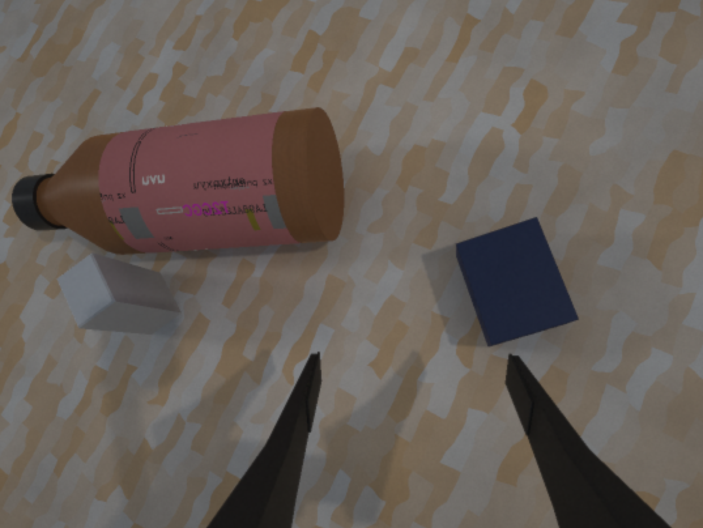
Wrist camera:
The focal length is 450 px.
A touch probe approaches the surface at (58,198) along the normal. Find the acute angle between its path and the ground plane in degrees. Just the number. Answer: 55
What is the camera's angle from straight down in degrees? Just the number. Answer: 18
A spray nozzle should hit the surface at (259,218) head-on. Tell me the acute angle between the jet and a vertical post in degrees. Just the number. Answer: 55
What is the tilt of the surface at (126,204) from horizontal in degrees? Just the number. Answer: 32
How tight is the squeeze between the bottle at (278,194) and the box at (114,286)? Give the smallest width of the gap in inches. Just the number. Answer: 0.2
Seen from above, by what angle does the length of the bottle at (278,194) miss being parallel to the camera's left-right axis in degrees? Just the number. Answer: 0
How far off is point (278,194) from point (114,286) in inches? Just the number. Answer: 3.6
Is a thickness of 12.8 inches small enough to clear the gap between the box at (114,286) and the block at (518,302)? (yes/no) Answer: No
